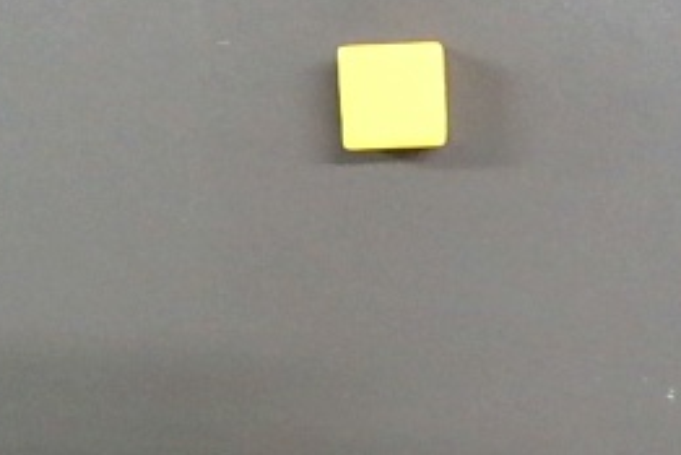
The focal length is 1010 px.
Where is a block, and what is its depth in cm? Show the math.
Pixel: (393, 84)
Opposite edges: (341, 96), (445, 96)
Span in pixels = 445 - 341 = 104 px
Real span ~ 5.0 cm
Depth = focal length * real span / span in pixels = 1010 * 5.0 / 104 = 48.6 cm
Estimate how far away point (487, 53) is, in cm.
53.2
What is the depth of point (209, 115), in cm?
54.3
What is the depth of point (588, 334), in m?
0.557
